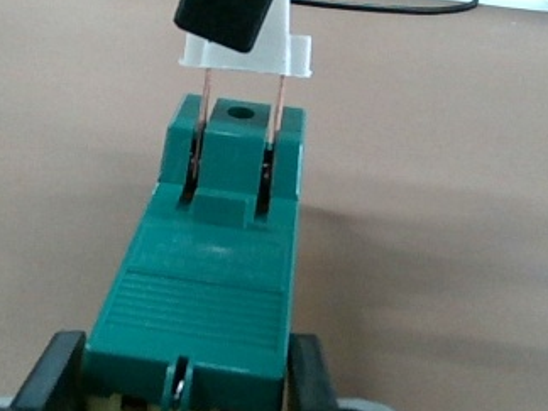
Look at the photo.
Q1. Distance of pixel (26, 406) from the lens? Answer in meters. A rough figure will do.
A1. 0.12 meters

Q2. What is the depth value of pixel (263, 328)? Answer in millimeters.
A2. 151 millimeters

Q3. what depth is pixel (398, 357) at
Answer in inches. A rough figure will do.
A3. 8 inches

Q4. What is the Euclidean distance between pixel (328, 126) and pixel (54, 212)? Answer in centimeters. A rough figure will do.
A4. 15 centimeters

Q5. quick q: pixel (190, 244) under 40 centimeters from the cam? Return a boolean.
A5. True

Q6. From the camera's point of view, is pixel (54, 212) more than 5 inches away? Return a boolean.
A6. True

